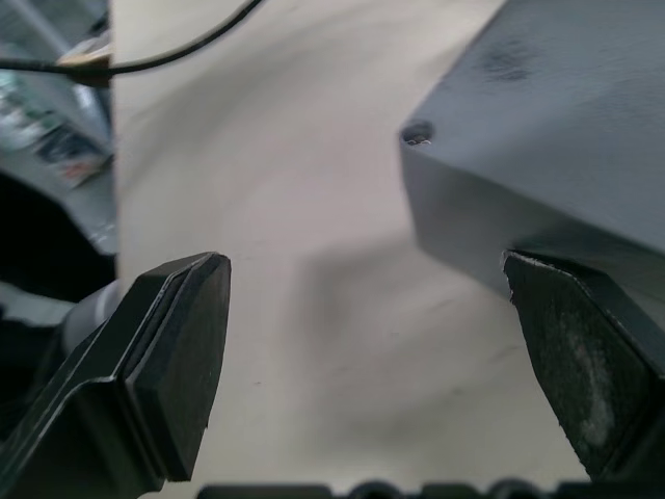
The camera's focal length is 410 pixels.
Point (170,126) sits 0.19 m from the camera.
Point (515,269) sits 0.09 m from the camera.
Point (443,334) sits 0.11 m from the camera.
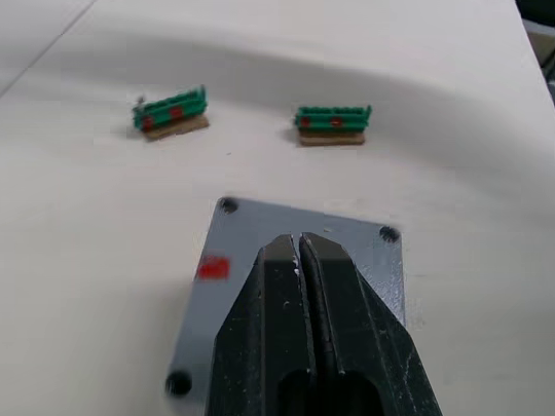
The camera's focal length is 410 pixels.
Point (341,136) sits 0.26 m from the camera.
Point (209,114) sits 0.26 m from the camera.
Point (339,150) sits 0.26 m from the camera.
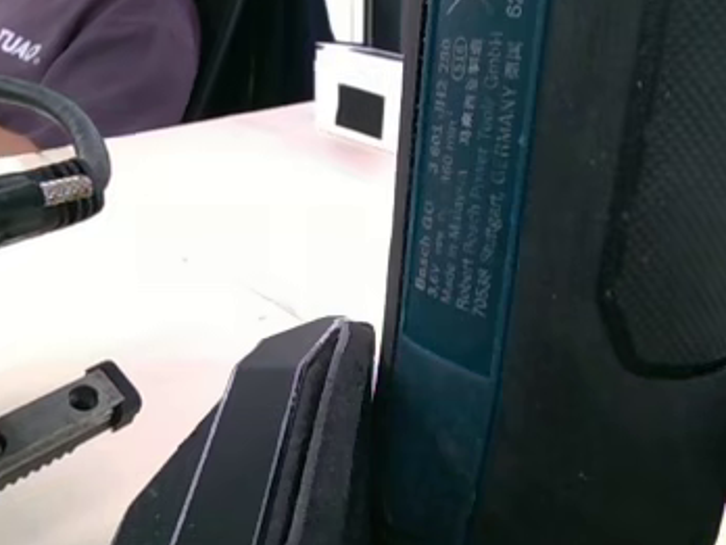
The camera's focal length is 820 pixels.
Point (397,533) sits 0.08 m from the camera.
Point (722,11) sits 0.06 m from the camera.
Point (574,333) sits 0.07 m from the camera.
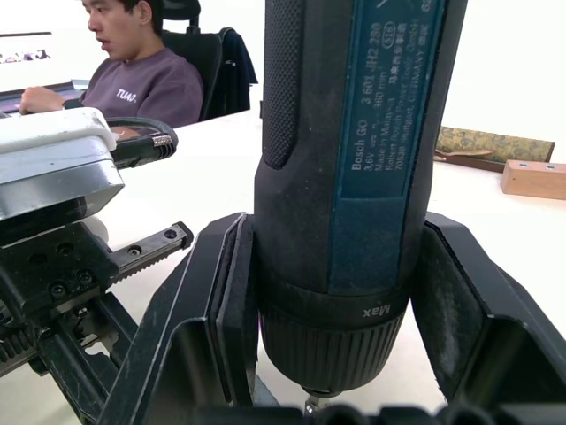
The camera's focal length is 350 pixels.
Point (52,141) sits 0.09 m from the camera.
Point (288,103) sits 0.06 m from the camera.
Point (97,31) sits 0.86 m from the camera.
